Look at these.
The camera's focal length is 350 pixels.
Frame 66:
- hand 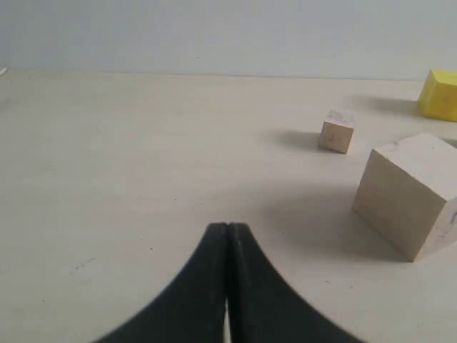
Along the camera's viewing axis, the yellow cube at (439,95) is 0.543 metres out.
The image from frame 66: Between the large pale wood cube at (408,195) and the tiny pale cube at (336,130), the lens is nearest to the large pale wood cube.
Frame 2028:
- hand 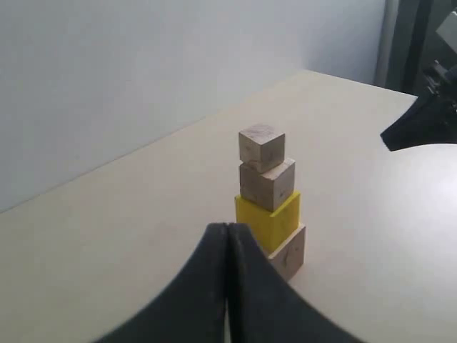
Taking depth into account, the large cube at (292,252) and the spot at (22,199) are 0.530 metres apart.
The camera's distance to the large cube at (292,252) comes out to 0.475 metres.
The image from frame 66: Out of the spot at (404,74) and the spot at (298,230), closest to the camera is the spot at (298,230).
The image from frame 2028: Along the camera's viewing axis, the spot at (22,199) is 0.687 metres out.
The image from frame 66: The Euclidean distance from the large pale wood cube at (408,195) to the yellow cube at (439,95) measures 0.308 metres.
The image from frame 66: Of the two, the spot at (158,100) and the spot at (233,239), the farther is the spot at (158,100).
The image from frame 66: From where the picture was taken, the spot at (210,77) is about 0.657 metres away.
